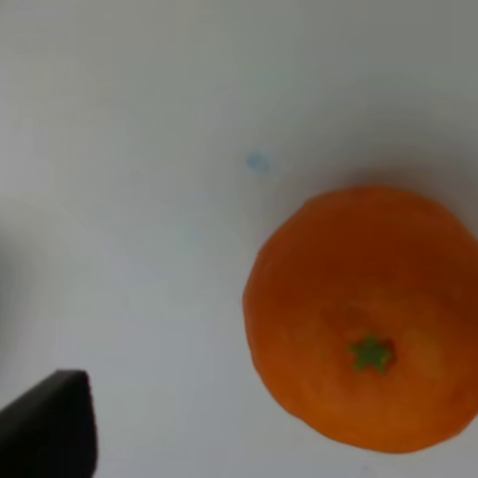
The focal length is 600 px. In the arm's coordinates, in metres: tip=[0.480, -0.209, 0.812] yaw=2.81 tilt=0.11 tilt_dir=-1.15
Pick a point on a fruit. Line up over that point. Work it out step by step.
Fruit: at (381, 313)
Spot straight below the gripper: (328, 344)
Error right in the image ≈ 0.012 m
Error up in the image ≈ 0.007 m
Image right, in the arm's axes = (cos(yaw), sin(yaw)) = (cos(2.81), sin(2.81)) = (-0.946, 0.326)
Image up, in the arm's axes = (-sin(yaw), cos(yaw)) = (-0.326, -0.946)
Move = error right * image right + error up * image up = 0.012 * (-0.946, 0.326) + 0.007 * (-0.326, -0.946) = (-0.014, -0.003) m
Goal = tip + move = (0.480, -0.209) + (-0.014, -0.003) = (0.466, -0.212) m
Distance to move = sqrt((-0.014)^2 + (-0.003)^2) = 0.014 m
Lined up before moving (within 0.02 m)? 0.014 < 0.02, so yes
